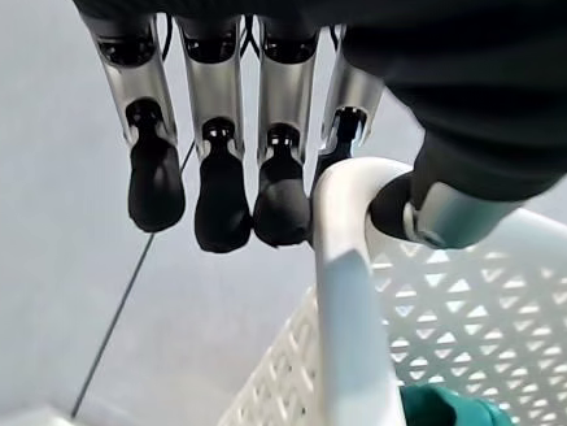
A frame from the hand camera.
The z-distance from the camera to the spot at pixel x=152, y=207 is 0.116 metres.
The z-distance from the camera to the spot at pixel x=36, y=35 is 0.578 metres.
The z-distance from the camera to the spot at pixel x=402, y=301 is 0.163 metres.
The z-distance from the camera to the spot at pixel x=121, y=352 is 0.495 metres.
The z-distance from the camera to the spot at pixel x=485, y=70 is 0.058 metres.
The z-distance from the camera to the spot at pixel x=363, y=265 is 0.105 metres.
